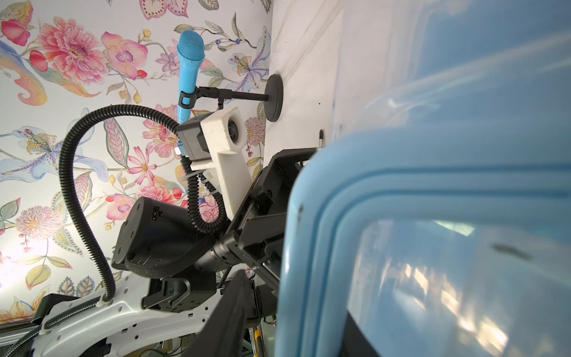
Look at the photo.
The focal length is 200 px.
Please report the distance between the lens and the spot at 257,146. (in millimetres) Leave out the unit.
699
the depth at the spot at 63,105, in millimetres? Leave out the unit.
499
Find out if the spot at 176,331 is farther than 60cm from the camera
No
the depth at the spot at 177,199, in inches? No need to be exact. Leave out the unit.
26
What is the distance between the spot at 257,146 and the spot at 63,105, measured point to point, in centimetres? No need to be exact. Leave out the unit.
51
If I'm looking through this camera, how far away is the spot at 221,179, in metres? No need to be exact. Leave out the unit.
0.17
